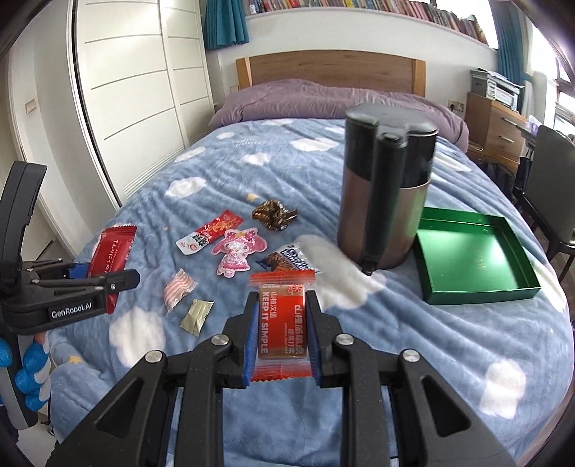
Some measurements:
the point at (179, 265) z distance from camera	0.386 m
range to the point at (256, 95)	1.219 m
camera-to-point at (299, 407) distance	0.200 m
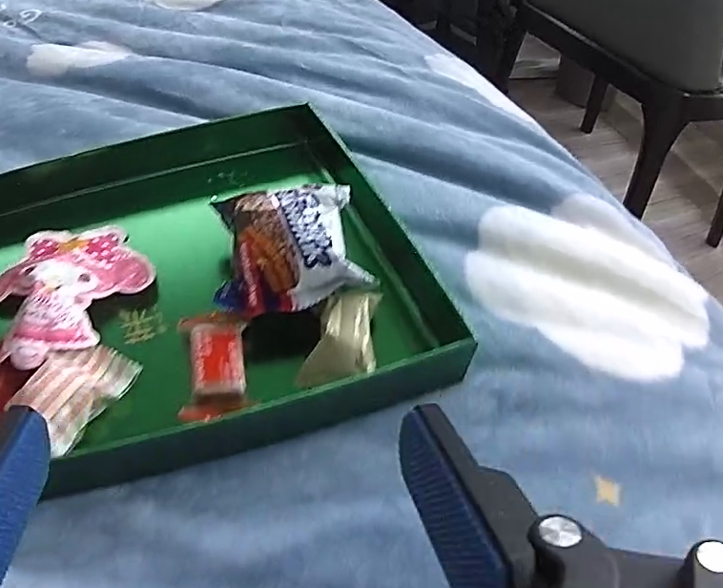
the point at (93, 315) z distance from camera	0.293 m
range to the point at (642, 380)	0.294 m
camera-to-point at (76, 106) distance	0.414 m
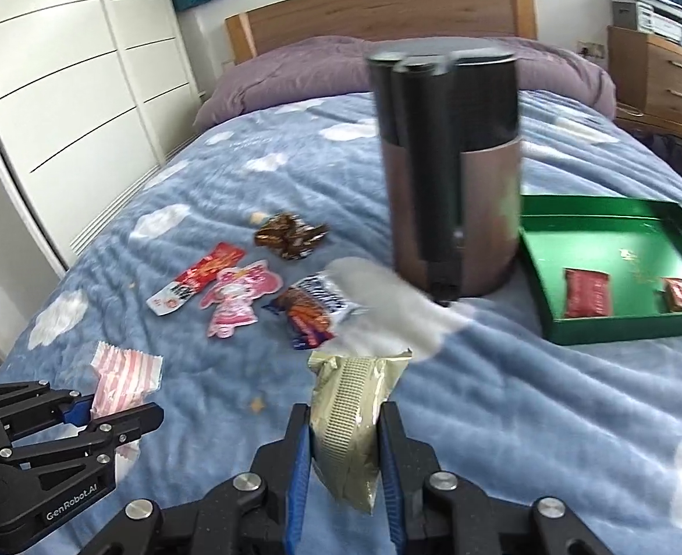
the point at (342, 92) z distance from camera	1.155 m
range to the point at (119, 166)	1.196 m
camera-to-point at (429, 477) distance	0.074 m
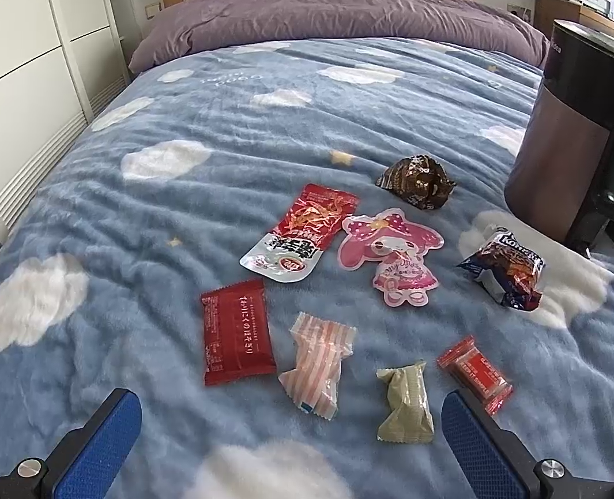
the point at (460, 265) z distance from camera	0.283 m
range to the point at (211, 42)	1.041 m
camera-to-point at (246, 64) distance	0.832 m
